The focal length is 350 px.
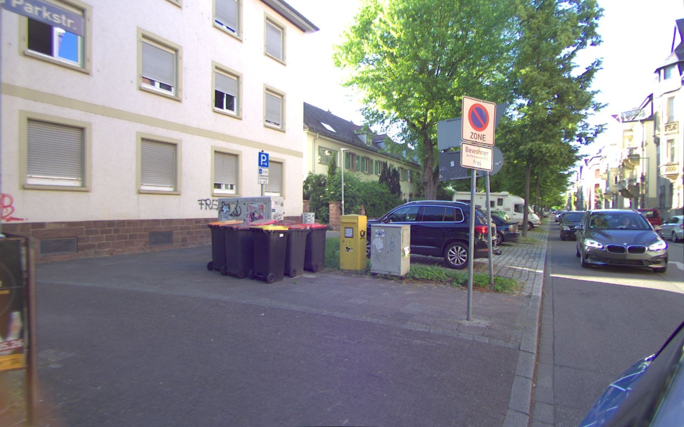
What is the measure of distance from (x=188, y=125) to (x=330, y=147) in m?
15.9

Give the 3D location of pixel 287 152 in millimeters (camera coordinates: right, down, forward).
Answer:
(-2344, -2569, 16554)

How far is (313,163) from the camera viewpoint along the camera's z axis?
82.6 feet

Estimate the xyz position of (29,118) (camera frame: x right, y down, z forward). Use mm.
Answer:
(-7432, -2112, 8524)

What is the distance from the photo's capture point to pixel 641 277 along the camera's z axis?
322 inches

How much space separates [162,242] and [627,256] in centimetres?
1307

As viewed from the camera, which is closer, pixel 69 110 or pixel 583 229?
pixel 69 110

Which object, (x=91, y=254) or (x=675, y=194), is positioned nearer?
(x=91, y=254)

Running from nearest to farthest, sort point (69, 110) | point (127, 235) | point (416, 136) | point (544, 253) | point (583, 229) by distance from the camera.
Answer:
point (69, 110) < point (127, 235) < point (583, 229) < point (544, 253) < point (416, 136)

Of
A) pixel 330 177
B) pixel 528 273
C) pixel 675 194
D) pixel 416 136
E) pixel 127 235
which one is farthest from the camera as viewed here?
pixel 675 194

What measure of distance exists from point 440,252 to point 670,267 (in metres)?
5.91

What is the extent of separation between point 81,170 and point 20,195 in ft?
4.84

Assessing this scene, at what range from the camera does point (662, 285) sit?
7119mm

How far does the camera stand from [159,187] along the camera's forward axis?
450 inches

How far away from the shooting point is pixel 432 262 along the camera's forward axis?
944 cm

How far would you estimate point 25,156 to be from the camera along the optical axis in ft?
27.4

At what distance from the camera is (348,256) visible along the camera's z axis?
316 inches

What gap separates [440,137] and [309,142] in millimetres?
17955

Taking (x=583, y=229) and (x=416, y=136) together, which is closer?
(x=583, y=229)

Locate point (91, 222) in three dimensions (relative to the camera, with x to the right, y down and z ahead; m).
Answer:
(-6.62, 0.34, 9.51)

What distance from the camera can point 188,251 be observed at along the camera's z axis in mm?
10581

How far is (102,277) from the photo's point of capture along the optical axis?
22.1ft

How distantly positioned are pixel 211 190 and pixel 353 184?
10026 millimetres
